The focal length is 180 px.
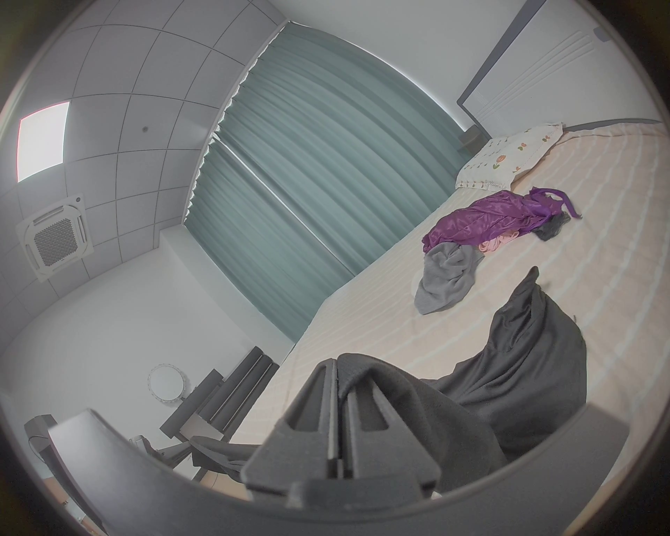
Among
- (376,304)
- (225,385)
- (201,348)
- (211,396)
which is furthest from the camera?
(201,348)

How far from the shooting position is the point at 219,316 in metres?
2.299

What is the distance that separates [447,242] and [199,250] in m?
3.258

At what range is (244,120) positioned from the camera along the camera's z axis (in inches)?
61.21

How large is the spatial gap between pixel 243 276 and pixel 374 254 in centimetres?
191.7

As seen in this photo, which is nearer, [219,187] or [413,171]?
[413,171]

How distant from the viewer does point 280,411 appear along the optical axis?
60.1 centimetres

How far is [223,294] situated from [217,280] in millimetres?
245

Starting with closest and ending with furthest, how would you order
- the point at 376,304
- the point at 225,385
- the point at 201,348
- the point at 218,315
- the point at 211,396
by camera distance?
the point at 376,304 → the point at 211,396 → the point at 225,385 → the point at 201,348 → the point at 218,315

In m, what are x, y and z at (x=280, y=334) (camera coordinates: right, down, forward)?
(-0.850, 1.027, 2.661)

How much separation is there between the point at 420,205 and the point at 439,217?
562mm

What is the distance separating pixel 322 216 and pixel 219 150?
1.647 m

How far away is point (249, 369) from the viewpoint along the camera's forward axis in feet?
6.976

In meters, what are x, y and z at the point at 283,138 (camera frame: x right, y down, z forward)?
(-0.519, -1.313, 1.543)

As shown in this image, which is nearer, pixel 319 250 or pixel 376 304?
pixel 376 304

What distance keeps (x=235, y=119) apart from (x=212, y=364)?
10.209 feet

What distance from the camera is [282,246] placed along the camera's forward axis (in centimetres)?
206.0

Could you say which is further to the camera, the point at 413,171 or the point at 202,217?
the point at 202,217

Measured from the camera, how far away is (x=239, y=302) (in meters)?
2.529

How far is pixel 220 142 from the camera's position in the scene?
1745mm

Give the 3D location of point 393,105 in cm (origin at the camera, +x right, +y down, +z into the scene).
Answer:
(50.0, -138.8, 117.8)

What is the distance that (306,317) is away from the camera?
2413 millimetres

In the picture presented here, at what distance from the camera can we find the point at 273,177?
1.749m
